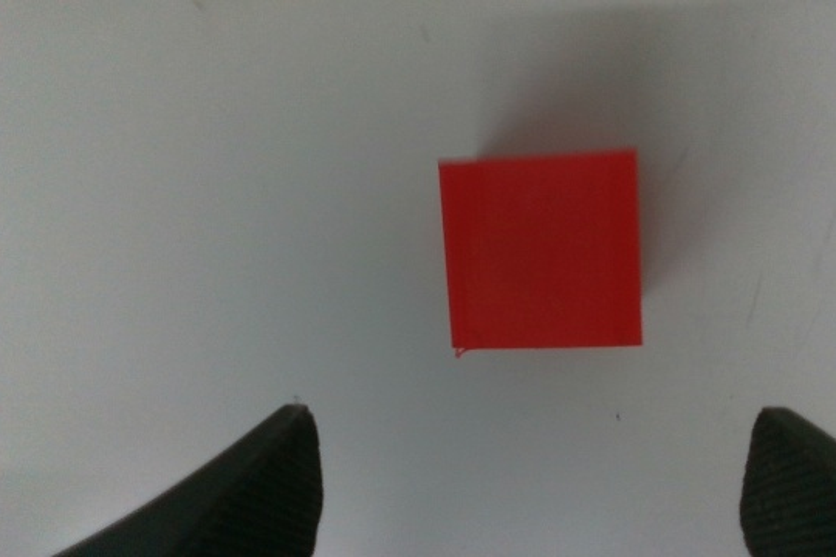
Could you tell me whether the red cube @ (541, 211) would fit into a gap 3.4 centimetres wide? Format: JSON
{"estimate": false}
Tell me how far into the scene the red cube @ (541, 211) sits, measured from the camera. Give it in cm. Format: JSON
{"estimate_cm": 17.4}
